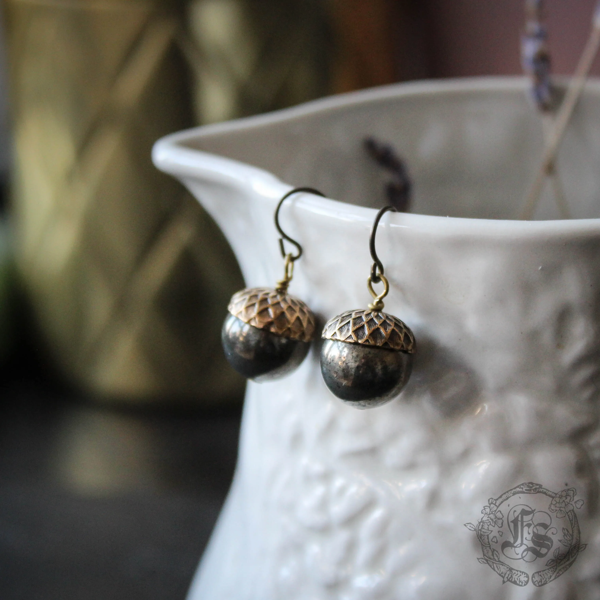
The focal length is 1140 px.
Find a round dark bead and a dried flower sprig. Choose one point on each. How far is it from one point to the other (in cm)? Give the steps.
Round dark bead: at (364, 372), depth: about 15.9 cm
Dried flower sprig: at (396, 171), depth: about 24.5 cm
Difference in the image plane: about 4.0 cm
Depth difference = 24.5 - 15.9 = 8.6 cm
Total distance = sqrt(difference in the image plane^2 + depth difference^2) = sqrt(4.0^2 + 8.6^2) = 9.5 cm
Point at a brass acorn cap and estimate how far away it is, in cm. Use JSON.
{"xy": [370, 330], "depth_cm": 16.0}
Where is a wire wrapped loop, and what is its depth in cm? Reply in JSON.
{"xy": [375, 295], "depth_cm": 16.3}
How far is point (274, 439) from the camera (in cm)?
18.5
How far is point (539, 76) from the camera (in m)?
0.250
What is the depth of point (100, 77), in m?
0.290
